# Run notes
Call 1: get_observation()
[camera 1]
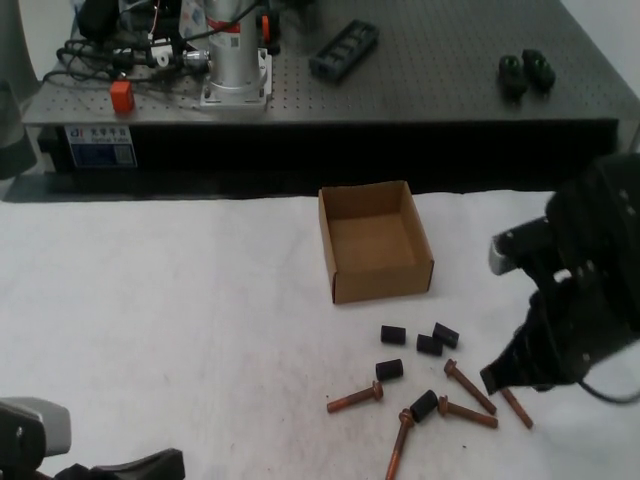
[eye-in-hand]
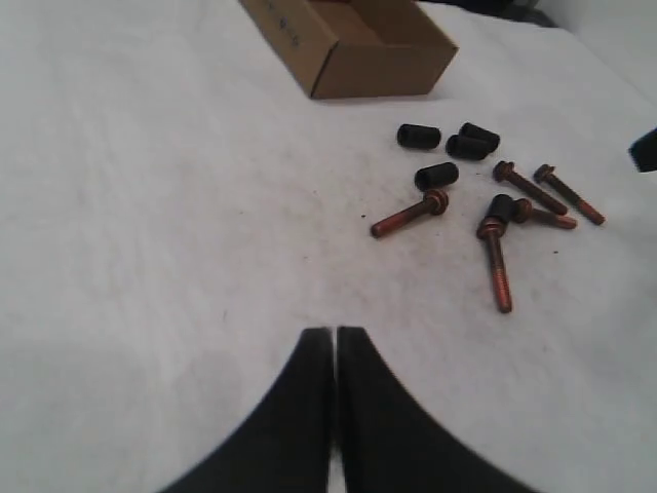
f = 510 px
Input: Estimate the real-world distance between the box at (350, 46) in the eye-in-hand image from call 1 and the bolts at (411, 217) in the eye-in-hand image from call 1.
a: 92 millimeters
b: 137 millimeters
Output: b
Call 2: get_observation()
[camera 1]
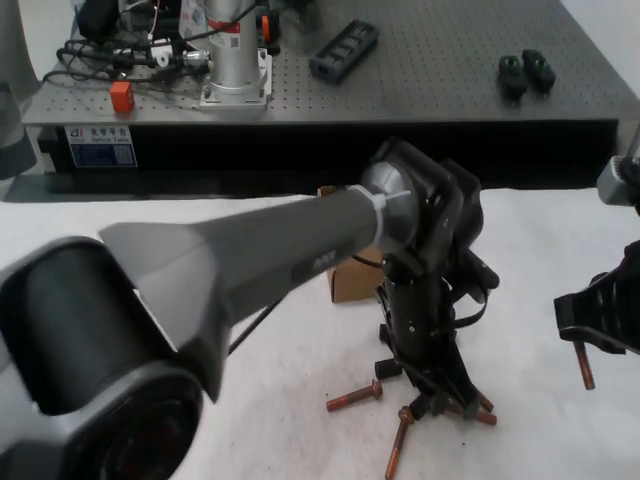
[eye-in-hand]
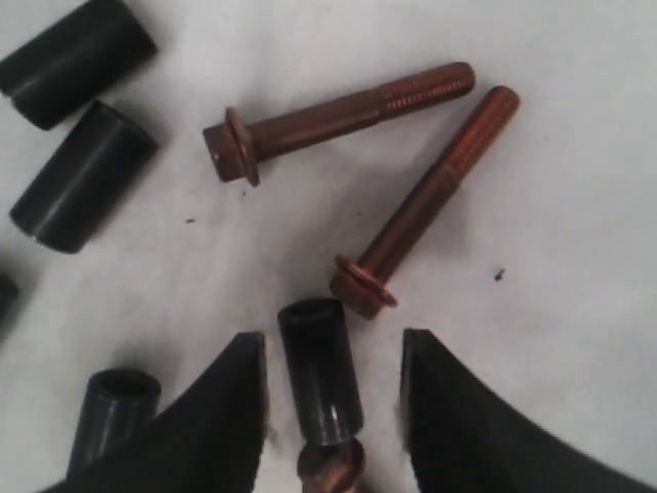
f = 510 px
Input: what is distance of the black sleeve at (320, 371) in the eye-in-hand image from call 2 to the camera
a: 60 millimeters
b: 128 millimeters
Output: b
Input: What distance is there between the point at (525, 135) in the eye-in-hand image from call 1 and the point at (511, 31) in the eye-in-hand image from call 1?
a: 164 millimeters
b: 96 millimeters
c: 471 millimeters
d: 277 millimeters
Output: d
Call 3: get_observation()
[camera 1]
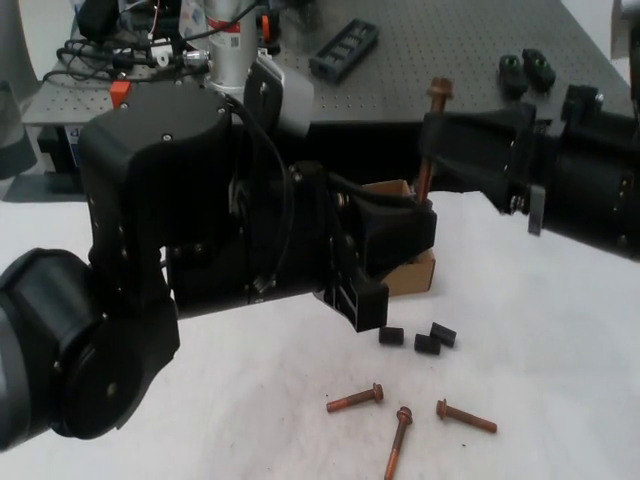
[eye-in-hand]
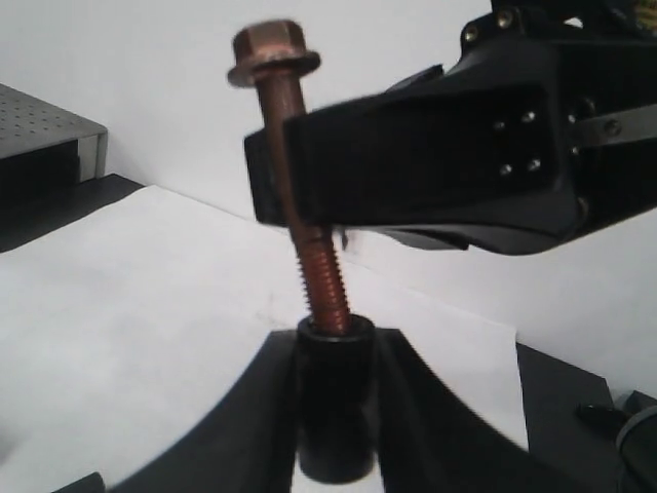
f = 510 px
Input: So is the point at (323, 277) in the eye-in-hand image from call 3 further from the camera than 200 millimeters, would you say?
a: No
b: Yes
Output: a
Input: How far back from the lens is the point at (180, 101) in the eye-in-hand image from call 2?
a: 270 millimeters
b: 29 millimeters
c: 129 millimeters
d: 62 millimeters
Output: c
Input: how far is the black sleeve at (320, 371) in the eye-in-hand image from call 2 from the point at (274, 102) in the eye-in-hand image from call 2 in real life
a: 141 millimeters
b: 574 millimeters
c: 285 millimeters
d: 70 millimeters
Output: d
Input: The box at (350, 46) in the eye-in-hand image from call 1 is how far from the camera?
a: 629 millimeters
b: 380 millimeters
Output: b
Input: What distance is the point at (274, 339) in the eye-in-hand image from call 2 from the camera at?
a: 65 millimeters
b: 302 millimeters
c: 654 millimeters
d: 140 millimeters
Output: d
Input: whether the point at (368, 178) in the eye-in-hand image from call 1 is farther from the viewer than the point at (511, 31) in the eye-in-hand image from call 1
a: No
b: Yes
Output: a
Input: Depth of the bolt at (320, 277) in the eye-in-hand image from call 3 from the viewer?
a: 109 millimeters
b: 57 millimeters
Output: a
